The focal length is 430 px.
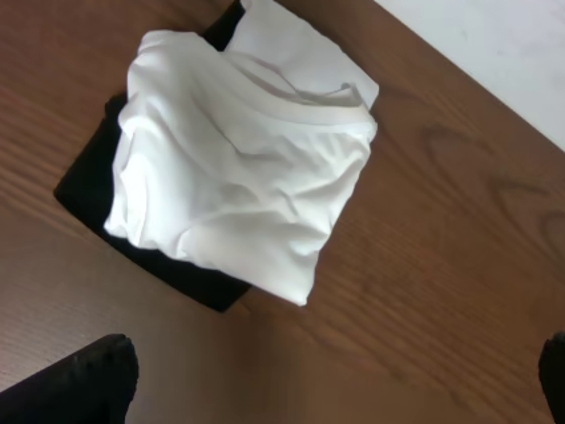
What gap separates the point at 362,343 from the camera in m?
0.428

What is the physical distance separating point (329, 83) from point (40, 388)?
335 mm

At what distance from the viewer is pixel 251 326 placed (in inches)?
15.66

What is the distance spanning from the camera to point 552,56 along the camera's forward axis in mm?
406

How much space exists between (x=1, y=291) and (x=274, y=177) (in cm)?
21.7

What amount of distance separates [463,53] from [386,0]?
0.352 feet

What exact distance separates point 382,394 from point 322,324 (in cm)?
9.9

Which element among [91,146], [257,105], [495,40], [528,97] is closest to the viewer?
[257,105]

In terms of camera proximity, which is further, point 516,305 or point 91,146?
point 516,305

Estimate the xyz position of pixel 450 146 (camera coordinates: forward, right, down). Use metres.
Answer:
(0.477, 0.193, -0.075)

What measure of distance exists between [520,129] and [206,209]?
41.6cm

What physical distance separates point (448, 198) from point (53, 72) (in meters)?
0.396

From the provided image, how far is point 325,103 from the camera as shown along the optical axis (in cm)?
35.7

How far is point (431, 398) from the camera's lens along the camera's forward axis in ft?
1.466

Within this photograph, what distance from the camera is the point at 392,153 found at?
17.84 inches

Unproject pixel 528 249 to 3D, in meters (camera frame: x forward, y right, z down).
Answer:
(0.501, 0.305, 0.047)

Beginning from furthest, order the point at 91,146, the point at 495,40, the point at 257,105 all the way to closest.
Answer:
the point at 495,40
the point at 91,146
the point at 257,105

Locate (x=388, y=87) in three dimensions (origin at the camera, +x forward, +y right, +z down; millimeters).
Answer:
(458, 116, -137)

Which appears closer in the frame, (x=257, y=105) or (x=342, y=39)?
(x=257, y=105)

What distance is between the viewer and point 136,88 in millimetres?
302

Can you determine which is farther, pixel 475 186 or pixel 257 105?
pixel 475 186

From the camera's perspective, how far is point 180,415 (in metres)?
0.376

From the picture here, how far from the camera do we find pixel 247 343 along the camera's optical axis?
0.396 m
